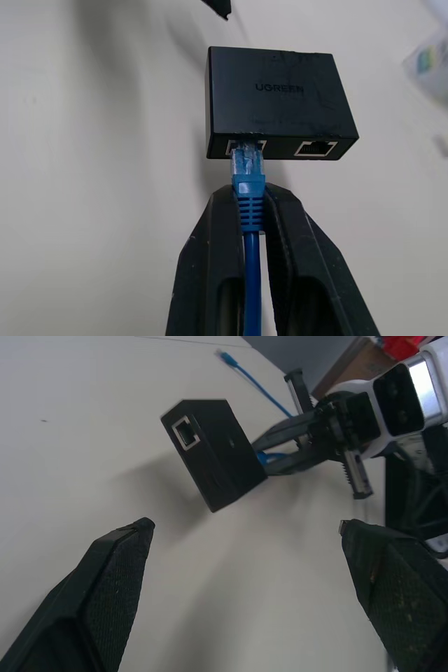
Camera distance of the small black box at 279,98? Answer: 10.4 cm
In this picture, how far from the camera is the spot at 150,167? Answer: 14.3 cm
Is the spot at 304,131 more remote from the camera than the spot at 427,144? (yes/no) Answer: no
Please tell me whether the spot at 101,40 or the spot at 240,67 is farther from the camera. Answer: the spot at 101,40
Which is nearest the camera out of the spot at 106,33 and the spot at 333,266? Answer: the spot at 333,266
